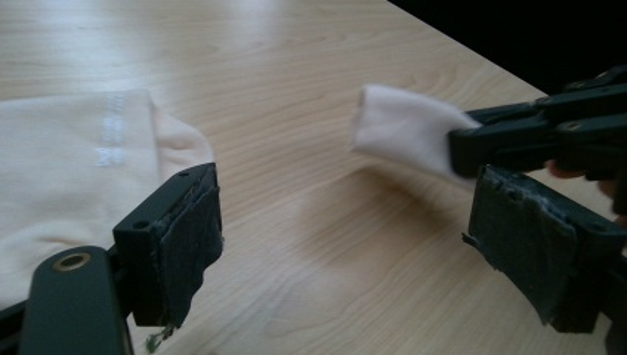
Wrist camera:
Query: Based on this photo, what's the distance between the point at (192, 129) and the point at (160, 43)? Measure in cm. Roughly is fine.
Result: It comes to 13 centimeters.
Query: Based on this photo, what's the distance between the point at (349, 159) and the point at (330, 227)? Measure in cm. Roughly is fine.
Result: It comes to 6 centimeters.
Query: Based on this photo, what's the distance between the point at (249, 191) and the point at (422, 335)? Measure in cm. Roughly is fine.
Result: It comes to 11 centimeters.
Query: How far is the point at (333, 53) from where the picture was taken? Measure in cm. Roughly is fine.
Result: 34 centimeters from the camera.
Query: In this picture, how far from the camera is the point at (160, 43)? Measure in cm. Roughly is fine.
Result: It's about 26 centimeters away.
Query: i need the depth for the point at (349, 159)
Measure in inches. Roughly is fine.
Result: Depth: 9 inches.
